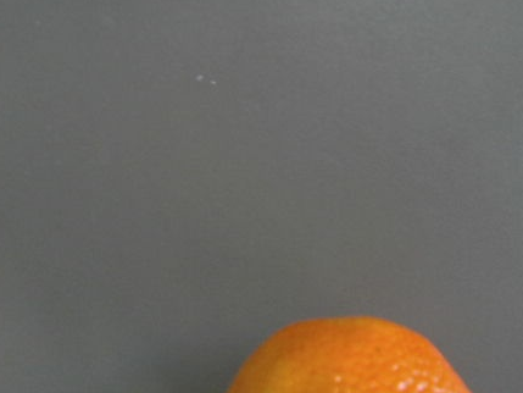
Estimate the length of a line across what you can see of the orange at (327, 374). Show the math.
True size ≈ 5.5 cm
Edges: (237, 374), (457, 374)
Size in the image = 457 - 237 = 220 px
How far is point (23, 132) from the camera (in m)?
0.200
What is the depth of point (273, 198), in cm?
19.3
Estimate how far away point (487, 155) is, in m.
0.191
